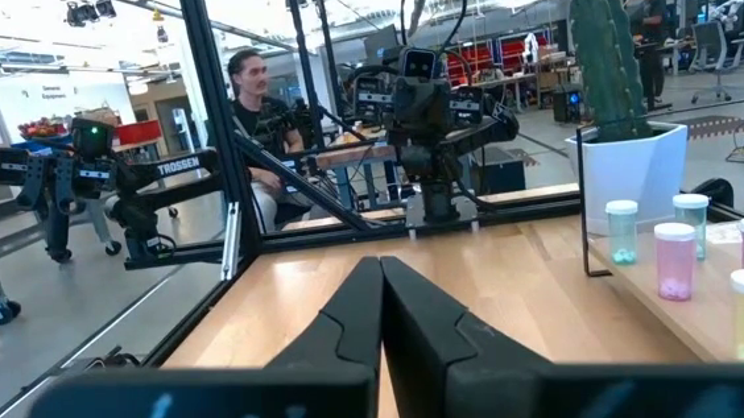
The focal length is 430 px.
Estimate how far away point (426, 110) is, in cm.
59.0
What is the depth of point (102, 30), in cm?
450.6
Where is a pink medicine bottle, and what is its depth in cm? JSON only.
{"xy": [674, 235], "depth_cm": 34.2}
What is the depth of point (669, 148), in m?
0.546
